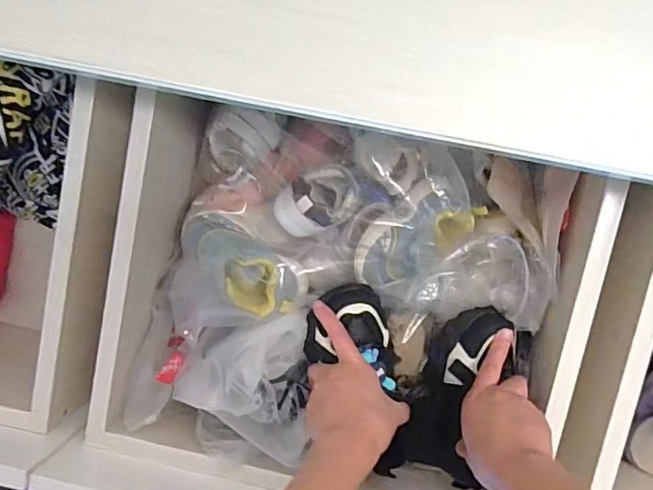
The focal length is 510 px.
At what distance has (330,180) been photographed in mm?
519

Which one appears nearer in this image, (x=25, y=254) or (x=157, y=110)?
(x=157, y=110)

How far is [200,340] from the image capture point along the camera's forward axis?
0.527 metres

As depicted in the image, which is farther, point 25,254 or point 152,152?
point 25,254

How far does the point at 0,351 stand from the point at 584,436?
32.25 inches

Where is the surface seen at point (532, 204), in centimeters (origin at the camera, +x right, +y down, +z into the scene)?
(22.6, -4.5, 56.7)

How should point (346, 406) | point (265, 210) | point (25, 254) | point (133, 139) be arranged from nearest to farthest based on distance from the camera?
point (346, 406) < point (133, 139) < point (265, 210) < point (25, 254)

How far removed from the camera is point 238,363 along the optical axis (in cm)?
48.6

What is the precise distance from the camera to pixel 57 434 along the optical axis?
514 mm

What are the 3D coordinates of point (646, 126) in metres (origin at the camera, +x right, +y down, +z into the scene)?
(0.379, -0.140, 0.615)

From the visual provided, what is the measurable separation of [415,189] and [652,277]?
0.225 m

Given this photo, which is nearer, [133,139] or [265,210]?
[133,139]

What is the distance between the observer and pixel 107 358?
19.82 inches

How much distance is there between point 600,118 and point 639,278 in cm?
25.9

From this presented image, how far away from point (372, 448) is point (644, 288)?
0.282 m

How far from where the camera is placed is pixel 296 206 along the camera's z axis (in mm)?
499

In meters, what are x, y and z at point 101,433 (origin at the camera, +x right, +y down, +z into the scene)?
(-0.221, 0.186, 0.505)

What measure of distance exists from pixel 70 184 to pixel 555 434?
51.0cm

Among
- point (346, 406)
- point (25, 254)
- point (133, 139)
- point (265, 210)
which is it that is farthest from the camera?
point (25, 254)

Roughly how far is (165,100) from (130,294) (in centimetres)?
19.3

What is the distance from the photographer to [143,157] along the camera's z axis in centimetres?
47.8

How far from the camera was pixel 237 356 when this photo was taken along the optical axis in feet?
1.595

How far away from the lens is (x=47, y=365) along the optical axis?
0.505m
